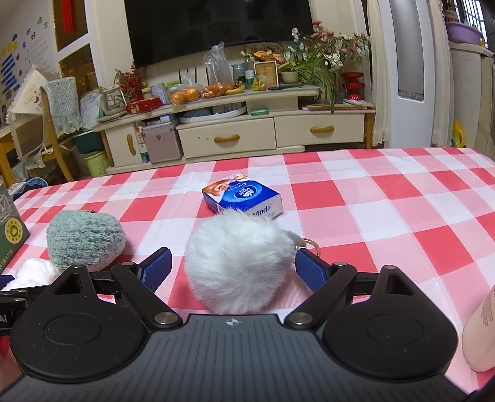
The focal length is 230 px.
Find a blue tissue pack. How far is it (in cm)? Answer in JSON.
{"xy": [241, 193], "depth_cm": 22.4}
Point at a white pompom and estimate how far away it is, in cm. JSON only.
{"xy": [239, 257], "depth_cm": 11.1}
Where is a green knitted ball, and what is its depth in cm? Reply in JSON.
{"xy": [85, 237], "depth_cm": 15.9}
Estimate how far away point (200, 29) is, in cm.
112.7
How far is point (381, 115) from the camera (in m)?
1.029
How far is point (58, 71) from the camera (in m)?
1.307
